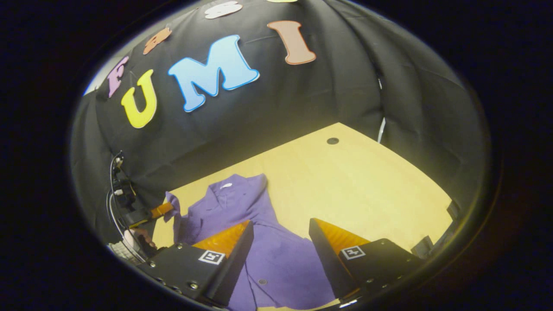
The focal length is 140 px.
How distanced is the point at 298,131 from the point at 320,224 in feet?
1.898

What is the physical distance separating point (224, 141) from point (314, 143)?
1.288 ft

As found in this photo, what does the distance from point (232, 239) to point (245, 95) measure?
0.548m

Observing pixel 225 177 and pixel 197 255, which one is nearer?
pixel 197 255

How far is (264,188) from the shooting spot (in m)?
0.460

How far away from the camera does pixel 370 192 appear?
11.44 inches

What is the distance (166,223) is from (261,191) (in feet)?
1.707

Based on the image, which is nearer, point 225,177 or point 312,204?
point 312,204

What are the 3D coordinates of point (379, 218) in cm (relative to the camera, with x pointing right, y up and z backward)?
(23.2, -12.2, -22.4)

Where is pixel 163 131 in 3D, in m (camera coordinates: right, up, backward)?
(-0.521, 0.203, -0.509)

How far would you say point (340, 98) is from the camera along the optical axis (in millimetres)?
548

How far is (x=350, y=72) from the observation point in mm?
442

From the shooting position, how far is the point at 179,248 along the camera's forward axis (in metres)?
0.066

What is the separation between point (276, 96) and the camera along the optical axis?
0.505 meters

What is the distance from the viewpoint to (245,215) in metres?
0.388

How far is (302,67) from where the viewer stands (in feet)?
1.414

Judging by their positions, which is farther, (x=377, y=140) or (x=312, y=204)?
(x=377, y=140)

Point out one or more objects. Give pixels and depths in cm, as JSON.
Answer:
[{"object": "table", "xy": [367, 186], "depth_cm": 31.1}]
